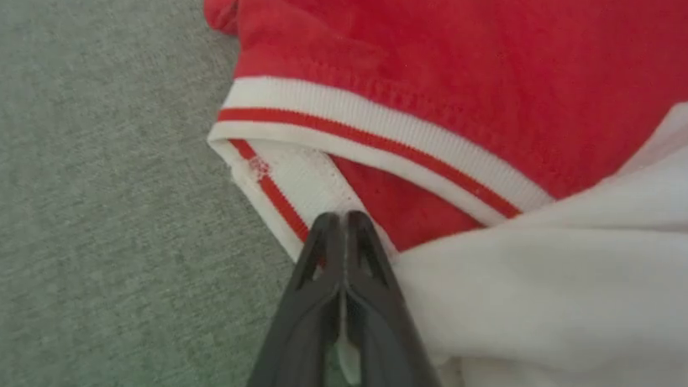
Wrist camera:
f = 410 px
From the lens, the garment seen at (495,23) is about 4 inches away.
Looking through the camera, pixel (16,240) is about 5 inches away.
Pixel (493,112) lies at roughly 4 inches from the camera.
